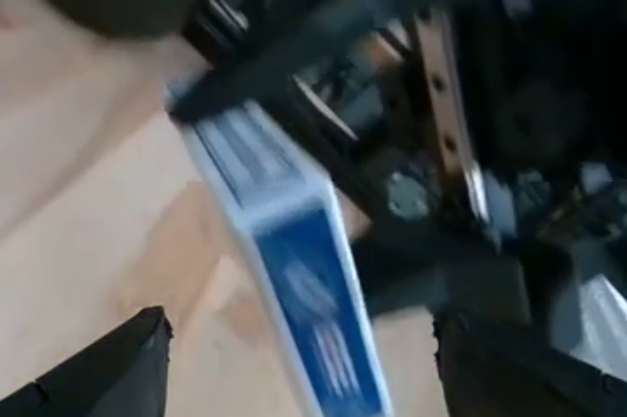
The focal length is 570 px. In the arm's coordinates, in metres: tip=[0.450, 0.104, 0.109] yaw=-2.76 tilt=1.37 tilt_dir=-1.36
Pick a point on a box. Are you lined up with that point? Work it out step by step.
Box: at (297, 287)
Spot straight below the gripper: (313, 337)
Offset right in the picture ≈ -0.010 m
Offset up in the picture ≈ 0.002 m
Picture right, in the arm's axes = (cos(yaw), sin(yaw)) = (cos(-2.76), sin(-2.76)) = (-0.928, -0.372)
Picture up, in the arm's axes = (-sin(yaw), cos(yaw)) = (0.372, -0.928)
Move = offset right × picture right + offset up × picture up = -0.010 × (-0.928, -0.372) + 0.002 × (0.372, -0.928) = (0.010, 0.002) m
Target = tip + move = (0.450, 0.104) + (0.010, 0.002) = (0.460, 0.106) m
Length of the move = √(0.010² + 0.002²) = 0.010 m
Lined up (within 0.02 m)? 0.010 < 0.02, so yes
